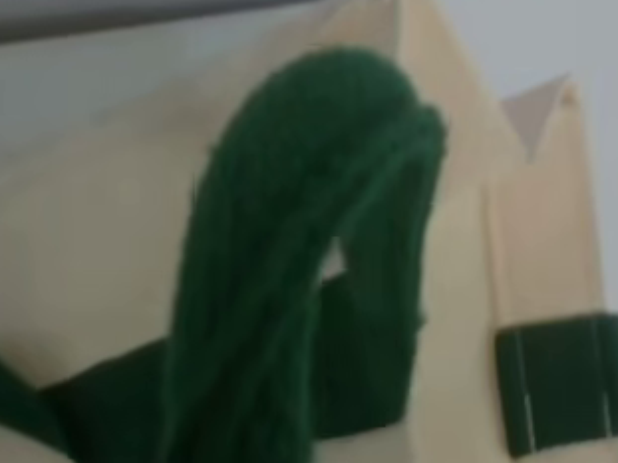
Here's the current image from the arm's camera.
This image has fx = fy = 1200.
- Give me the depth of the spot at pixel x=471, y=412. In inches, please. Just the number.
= 18.5
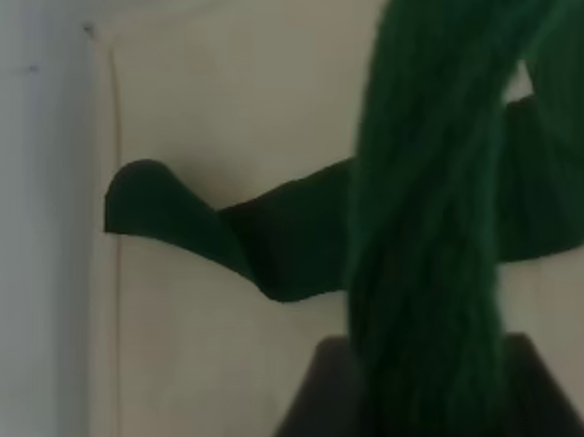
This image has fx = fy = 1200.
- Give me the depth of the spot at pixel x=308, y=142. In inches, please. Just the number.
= 18.5
